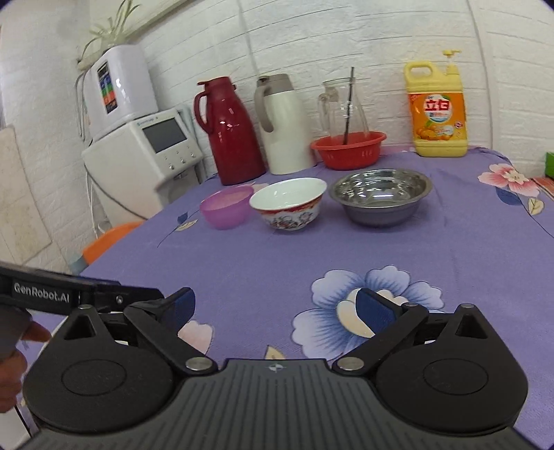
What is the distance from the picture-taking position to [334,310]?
22.0 cm

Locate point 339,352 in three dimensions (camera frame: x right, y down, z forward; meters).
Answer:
(0.049, 0.098, 0.178)

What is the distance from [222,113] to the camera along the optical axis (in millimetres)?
629

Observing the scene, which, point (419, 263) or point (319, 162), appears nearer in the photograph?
point (419, 263)

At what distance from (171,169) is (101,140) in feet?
1.028

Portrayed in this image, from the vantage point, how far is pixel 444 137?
0.483 m

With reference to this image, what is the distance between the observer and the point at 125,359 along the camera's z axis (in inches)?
2.01

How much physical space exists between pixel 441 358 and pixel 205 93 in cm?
71.2

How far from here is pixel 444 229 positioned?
0.901 feet

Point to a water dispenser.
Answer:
[145, 153]

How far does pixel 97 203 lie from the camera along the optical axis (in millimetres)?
944

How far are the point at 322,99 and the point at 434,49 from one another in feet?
1.207

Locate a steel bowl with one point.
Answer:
(381, 195)

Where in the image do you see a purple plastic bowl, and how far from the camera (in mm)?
[227,207], 403 mm

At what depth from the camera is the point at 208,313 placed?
0.255 m

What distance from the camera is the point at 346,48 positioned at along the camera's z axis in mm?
557

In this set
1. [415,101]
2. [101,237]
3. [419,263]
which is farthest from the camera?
[101,237]

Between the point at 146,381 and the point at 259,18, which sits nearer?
the point at 146,381

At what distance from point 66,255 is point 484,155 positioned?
1450mm

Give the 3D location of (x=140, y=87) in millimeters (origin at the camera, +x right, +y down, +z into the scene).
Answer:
(-452, -457, 680)
